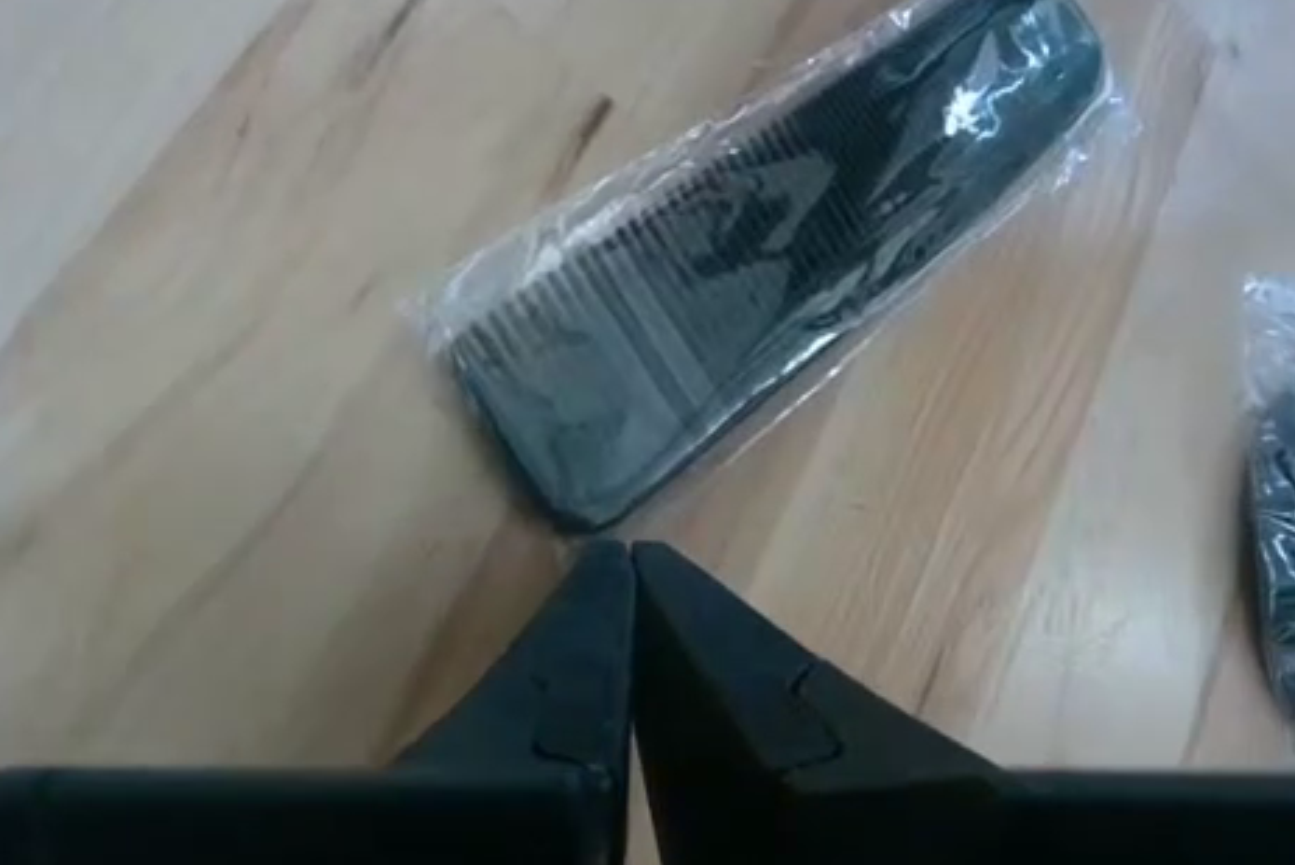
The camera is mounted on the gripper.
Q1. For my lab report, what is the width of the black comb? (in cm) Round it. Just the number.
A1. 3

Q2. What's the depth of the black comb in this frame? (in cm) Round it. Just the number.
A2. 11

